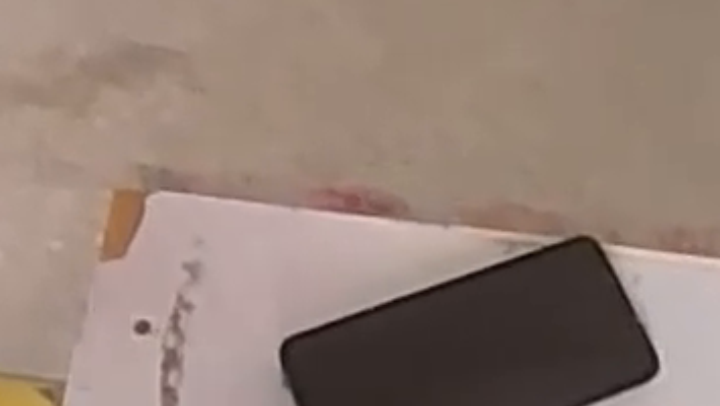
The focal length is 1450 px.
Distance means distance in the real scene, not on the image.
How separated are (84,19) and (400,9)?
0.373 meters

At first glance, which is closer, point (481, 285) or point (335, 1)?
point (481, 285)

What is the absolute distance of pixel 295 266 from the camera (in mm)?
694

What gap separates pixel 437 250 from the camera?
69.9cm

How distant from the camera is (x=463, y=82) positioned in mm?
1643

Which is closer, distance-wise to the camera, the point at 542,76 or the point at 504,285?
the point at 504,285

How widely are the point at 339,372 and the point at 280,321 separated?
1.53 inches

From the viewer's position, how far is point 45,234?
1.589 metres

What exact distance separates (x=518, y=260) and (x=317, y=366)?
0.109 meters

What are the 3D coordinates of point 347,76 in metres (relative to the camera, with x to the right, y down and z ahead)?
(-0.014, -0.145, 1.655)

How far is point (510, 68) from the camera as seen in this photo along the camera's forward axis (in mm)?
1670

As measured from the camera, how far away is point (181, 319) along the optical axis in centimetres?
69.1

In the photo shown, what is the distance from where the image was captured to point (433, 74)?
1.647 meters

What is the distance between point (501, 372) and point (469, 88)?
99.4 cm

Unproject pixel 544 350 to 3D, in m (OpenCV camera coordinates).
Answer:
(0.085, 0.068, 0.672)

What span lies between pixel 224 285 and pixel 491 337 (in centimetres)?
13.0

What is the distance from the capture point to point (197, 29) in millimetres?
1695

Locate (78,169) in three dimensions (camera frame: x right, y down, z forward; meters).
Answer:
(-0.312, -0.037, 1.610)

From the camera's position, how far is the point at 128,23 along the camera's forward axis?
169.8cm

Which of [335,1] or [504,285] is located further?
[335,1]

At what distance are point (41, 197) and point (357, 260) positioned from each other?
3.183ft
